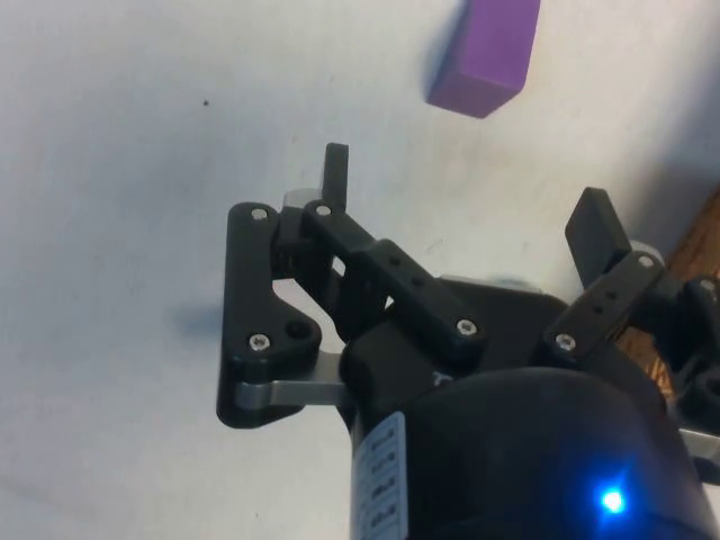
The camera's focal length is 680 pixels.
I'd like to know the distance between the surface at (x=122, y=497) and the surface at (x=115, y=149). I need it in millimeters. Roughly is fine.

304

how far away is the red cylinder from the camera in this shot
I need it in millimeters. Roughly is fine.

Not visible.

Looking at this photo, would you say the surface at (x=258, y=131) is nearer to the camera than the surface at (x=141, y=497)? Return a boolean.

True

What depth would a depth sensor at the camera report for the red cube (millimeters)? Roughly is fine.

Not in view.

